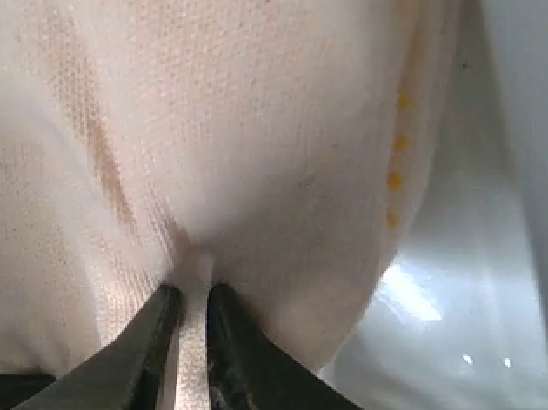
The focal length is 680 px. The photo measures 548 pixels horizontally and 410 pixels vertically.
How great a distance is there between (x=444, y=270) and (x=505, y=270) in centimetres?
1.2

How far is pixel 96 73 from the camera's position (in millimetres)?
119

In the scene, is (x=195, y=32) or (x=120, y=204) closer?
(x=195, y=32)

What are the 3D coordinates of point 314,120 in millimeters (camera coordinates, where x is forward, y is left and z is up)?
(110, -6, 13)

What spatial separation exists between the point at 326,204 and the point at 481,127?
0.131 ft

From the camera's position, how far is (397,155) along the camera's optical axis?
0.121 m

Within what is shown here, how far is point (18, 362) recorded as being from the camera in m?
0.162

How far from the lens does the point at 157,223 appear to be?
127mm

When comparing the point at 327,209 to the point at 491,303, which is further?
the point at 491,303

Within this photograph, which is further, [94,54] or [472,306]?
[472,306]

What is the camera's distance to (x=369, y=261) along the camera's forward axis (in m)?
0.123

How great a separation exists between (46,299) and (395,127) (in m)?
0.086

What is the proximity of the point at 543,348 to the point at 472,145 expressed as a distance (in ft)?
0.157

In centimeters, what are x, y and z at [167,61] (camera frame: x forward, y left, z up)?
(11.1, 1.8, 2.4)

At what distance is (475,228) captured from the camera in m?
0.144

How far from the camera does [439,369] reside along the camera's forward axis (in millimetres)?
161

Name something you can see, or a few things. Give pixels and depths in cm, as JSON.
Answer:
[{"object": "basket wall", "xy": [510, 47], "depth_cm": 12.9}]

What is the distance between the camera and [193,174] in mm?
119
